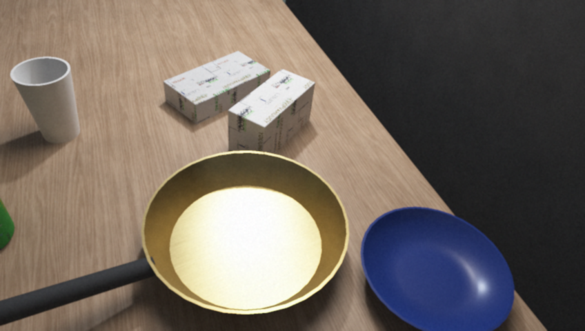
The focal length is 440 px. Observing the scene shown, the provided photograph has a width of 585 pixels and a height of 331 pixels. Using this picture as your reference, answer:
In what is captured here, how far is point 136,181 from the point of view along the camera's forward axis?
0.601 m

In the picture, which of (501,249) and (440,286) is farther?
(501,249)

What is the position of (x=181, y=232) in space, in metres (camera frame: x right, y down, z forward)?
(-0.138, 0.082, 0.542)

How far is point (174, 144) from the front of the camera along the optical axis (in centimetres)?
66.3

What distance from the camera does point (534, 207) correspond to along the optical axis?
0.707 metres

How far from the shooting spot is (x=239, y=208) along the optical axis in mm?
578

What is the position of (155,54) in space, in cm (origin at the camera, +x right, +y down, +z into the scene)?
(-26.5, -21.6, 84.6)

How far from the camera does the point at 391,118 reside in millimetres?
1056

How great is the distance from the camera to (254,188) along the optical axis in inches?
23.90

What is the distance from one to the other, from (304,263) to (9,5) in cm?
86.8

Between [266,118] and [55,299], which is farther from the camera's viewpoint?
[266,118]

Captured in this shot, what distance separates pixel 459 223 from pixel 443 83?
38.6 cm

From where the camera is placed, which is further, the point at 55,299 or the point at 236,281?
the point at 236,281

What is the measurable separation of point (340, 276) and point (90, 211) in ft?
1.064

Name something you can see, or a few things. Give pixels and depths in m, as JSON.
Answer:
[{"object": "box", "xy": [214, 86], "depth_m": 0.715}, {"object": "pan", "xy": [224, 238], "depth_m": 0.540}, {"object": "bowl", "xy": [437, 271], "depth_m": 0.536}]

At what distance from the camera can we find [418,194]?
636 millimetres

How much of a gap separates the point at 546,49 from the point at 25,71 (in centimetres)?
73.9

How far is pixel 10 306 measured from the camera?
0.388 m
